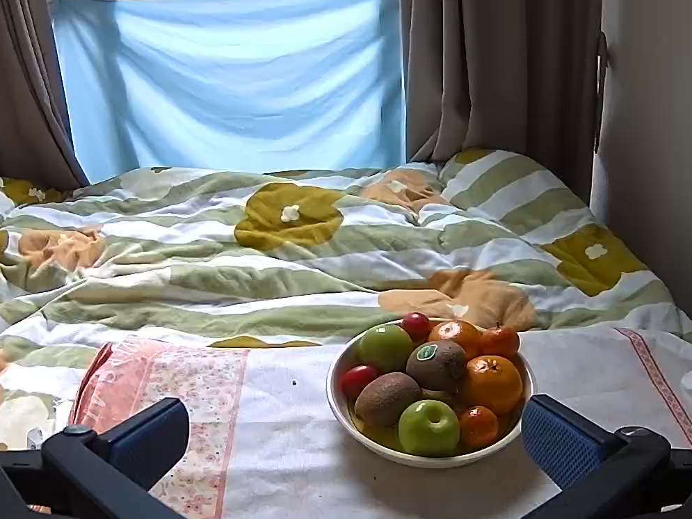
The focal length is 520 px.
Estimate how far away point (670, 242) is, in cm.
115.6
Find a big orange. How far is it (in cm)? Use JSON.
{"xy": [495, 386], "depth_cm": 45.0}
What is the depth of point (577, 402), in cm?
48.9
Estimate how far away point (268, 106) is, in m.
1.620
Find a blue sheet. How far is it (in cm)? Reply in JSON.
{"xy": [259, 78], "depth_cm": 157.7}
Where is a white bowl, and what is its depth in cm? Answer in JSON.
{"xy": [348, 358], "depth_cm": 52.1}
